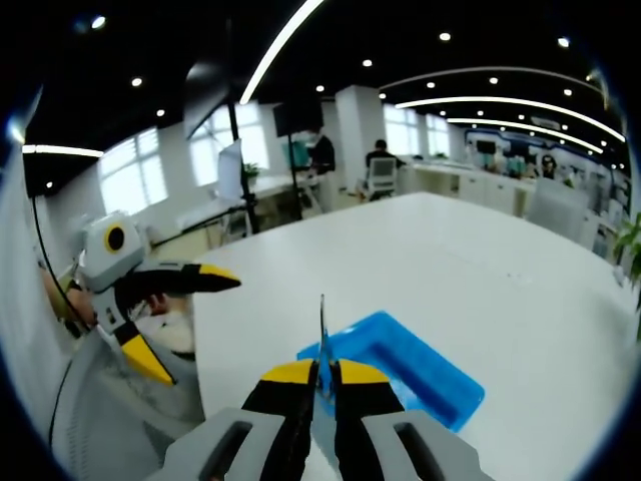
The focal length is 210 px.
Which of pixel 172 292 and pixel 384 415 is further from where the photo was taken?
pixel 172 292

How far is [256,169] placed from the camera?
2812mm

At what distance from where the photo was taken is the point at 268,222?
261.0 cm

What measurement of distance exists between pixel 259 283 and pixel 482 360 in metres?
0.437

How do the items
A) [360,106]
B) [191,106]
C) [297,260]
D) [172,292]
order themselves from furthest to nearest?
[360,106], [191,106], [297,260], [172,292]

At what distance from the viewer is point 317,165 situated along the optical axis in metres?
2.153

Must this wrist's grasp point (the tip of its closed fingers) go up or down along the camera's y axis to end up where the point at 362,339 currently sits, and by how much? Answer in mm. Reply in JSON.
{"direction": "down", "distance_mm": 42}

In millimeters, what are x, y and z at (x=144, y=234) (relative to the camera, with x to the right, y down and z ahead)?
(-3431, -432, 3001)

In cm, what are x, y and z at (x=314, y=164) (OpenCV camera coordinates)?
(-8.9, -99.8, 213.9)

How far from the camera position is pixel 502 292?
0.303 metres

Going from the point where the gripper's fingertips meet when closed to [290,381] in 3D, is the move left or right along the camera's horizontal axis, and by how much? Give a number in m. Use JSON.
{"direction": "left", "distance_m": 0.017}

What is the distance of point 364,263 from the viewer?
0.472m

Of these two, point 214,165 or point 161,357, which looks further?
point 214,165

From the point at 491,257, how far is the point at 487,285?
140 millimetres

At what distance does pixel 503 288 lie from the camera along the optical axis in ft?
1.023

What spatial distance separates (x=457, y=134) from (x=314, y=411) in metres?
7.952

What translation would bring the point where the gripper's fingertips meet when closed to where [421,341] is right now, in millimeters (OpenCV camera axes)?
(101, 28, 72)

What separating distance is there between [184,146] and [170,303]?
3.797m

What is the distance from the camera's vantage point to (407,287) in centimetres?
37.6

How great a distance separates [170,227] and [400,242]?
431.7 cm

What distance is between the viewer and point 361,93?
292.9 centimetres

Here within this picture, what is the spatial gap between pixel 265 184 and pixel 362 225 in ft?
6.568

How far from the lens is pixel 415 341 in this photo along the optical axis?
205 millimetres

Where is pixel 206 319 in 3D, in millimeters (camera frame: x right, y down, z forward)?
(-221, 117, 348)

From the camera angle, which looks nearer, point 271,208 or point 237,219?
point 237,219

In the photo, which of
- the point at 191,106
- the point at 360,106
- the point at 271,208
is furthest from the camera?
the point at 360,106

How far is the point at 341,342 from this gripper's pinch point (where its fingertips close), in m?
0.116
